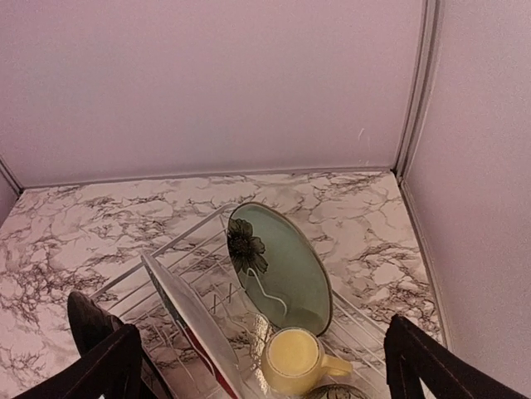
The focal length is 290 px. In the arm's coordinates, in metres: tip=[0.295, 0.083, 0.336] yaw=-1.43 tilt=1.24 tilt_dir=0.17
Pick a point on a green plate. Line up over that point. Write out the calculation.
Green plate: pixel (286, 266)
Where the gripper would land: below the image
Gap right in the image ≈ 0.017 m
Gap up in the image ≈ 0.153 m
Image right, in the arm's axes = (cos(yaw), sin(yaw)) = (cos(-1.43), sin(-1.43)) = (0.140, -0.990)
Image up, in the arm's axes = (-sin(yaw), cos(yaw)) = (0.990, 0.140)
Move = gap right × image right + gap up × image up = 0.017 × (0.140, -0.990) + 0.153 × (0.990, 0.140) = (0.154, 0.005) m
Target = tip + move = (0.295, 0.083) + (0.154, 0.005) = (0.449, 0.088) m
Distance to move = √(0.154² + 0.005²) = 0.154 m
Lined up to begin with (within 0.02 m)? 0.154 ≥ 0.02, so no
